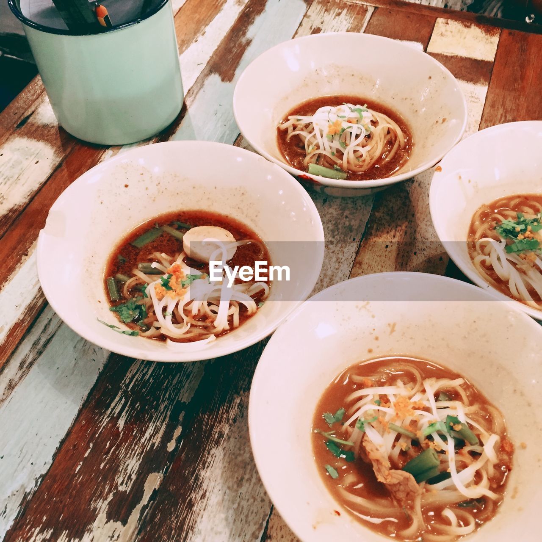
The length of the sliced meat is what in cm? Digits only. 3.5
Do you know how wide the white ceramic bowl at x=167, y=193 is in cm? Digits only. 15.1
If you measured the green vegetable piece at x=119, y=329 with a tape, what would you get along its longest side in cm? Digits only. 2.2
Which one's nearer, the white ceramic bowl at x=167, y=193 or the sliced meat? sliced meat
From the camera, how far is the green vegetable piece at x=119, y=329 in cm? Digits only. 34.5
